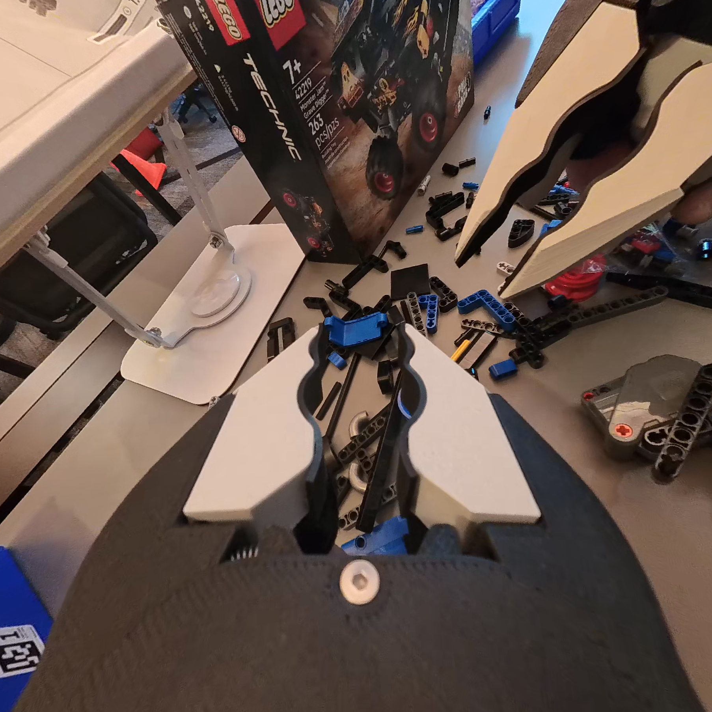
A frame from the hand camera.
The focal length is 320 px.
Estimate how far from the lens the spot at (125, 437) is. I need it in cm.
29.5
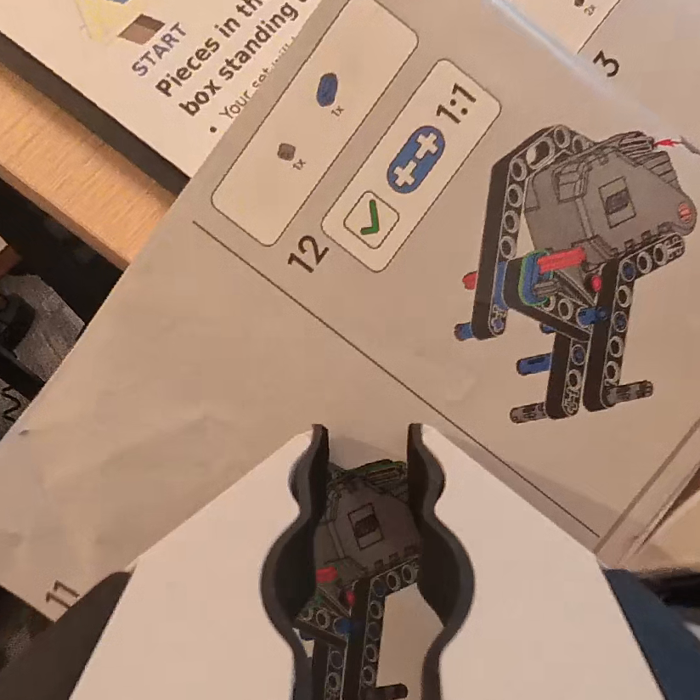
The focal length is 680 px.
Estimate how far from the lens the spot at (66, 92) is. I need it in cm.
16.7
